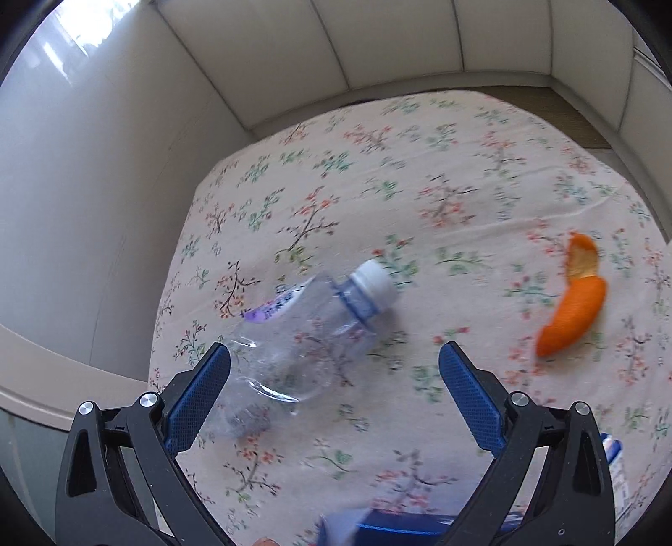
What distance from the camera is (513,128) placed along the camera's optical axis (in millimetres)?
206

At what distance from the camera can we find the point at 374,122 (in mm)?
259

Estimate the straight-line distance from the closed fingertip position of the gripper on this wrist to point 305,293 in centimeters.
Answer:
5.2

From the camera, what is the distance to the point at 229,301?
0.224 metres

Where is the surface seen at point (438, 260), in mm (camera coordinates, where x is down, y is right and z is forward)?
(-11, 75, 179)

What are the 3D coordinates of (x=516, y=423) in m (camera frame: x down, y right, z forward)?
(0.043, 0.052, 0.052)

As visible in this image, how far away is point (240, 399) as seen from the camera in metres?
0.183

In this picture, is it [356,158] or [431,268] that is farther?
[356,158]

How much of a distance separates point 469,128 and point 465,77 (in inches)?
28.25

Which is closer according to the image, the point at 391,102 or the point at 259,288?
the point at 259,288

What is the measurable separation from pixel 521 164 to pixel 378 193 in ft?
0.492

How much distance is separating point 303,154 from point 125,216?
35.9cm

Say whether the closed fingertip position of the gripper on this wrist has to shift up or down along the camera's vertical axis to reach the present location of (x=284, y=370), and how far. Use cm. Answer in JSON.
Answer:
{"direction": "down", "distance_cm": 3.7}

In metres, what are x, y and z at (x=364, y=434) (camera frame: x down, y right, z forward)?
(0.103, 0.018, 0.145)

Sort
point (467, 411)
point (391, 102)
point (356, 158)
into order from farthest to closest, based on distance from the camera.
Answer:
point (391, 102), point (356, 158), point (467, 411)

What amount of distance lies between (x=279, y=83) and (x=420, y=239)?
783mm

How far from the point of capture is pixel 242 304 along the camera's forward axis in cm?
21.9

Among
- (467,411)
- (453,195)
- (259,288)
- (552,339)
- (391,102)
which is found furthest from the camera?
(391,102)

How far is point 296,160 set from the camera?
0.884 ft

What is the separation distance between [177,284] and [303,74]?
0.739 m

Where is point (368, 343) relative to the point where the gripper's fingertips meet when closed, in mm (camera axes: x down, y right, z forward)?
(12, 23, 41)

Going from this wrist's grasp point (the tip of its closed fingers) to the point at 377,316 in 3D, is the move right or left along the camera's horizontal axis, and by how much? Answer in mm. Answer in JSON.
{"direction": "right", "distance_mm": 29}

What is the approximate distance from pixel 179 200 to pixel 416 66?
79.1 cm

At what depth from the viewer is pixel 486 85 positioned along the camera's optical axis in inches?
24.61

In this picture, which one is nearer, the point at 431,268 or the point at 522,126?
the point at 431,268

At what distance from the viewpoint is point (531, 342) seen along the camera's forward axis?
131 mm

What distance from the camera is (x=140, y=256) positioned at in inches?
14.94
